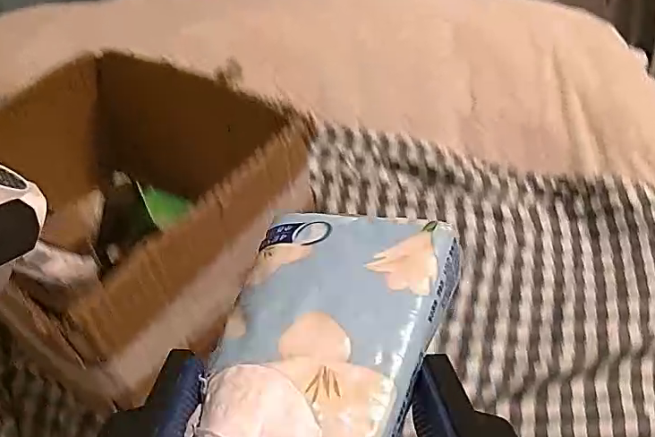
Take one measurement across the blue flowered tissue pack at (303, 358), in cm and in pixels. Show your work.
Real size ≈ 4.1 cm
Edge pixels: (223, 331), (409, 395)
Size in the image = sqrt((409 - 223)^2 + (395 - 331)^2) = 197 px
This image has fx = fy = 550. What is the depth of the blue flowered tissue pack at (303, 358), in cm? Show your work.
Distance from the camera = focal length * real size / size in the image = 550 * 4.1 / 197 = 11.4 cm
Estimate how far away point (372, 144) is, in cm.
54.5
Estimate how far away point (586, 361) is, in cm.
35.9
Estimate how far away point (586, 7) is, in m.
1.74
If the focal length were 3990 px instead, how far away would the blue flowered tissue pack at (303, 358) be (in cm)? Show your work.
Distance from the camera = focal length * real size / size in the image = 3990 * 4.1 / 197 = 83.0 cm
